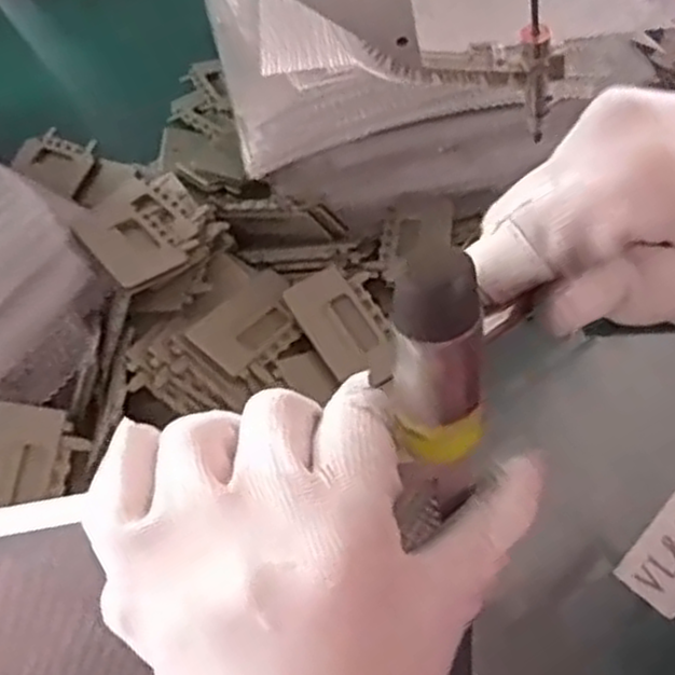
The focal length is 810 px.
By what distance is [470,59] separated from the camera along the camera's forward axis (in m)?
0.308

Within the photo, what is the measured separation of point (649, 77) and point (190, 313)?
367 mm

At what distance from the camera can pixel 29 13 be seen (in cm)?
85.0

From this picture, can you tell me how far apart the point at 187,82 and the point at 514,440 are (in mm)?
478

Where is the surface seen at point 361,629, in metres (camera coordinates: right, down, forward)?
(0.007, 0.075, 0.217)

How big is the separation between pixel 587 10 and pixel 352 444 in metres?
0.492

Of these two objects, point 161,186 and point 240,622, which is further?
point 161,186

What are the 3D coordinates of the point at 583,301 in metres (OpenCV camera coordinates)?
(0.070, -0.010, 0.222)

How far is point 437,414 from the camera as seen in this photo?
0.221m

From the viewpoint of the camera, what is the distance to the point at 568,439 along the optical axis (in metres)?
0.834

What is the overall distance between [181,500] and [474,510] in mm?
86

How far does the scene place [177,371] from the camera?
0.501 m

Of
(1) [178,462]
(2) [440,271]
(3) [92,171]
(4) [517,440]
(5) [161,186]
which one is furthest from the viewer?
(4) [517,440]

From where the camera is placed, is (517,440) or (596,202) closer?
(596,202)

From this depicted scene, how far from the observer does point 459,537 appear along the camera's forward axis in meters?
0.247

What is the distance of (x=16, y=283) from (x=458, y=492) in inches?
14.26

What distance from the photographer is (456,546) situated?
9.68 inches

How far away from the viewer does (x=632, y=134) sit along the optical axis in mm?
211

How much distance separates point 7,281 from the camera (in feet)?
1.686

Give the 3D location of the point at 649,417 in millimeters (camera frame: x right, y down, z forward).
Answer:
(320, 82, 806)

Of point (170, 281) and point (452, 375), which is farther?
point (170, 281)

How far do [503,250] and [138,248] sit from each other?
1.188 ft

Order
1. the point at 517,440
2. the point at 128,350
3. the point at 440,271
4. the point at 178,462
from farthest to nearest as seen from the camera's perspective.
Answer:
the point at 517,440
the point at 128,350
the point at 178,462
the point at 440,271
